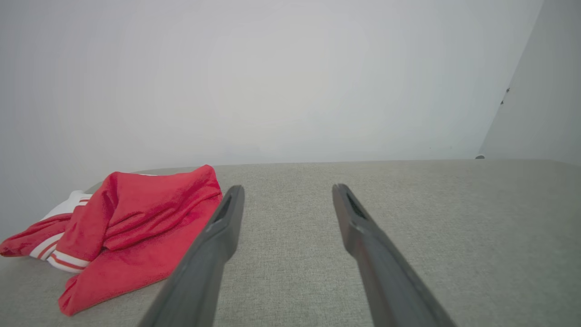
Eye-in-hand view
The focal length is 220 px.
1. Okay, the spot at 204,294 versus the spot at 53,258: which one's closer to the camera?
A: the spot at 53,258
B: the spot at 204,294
B
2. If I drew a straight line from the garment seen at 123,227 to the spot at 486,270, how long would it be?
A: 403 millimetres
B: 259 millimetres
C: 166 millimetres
A
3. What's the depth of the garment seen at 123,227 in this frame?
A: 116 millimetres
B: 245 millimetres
B
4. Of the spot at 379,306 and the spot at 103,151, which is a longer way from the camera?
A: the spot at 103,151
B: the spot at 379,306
A
